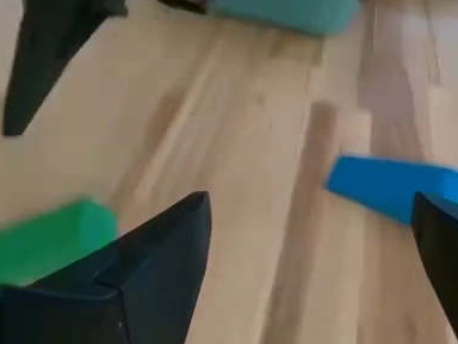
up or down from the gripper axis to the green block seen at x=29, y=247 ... Down.
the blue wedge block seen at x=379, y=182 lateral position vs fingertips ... 2 inches right.
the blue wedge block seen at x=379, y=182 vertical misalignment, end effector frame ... 2 inches down.
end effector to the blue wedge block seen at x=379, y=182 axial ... 4 inches.
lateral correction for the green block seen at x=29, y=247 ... Left.
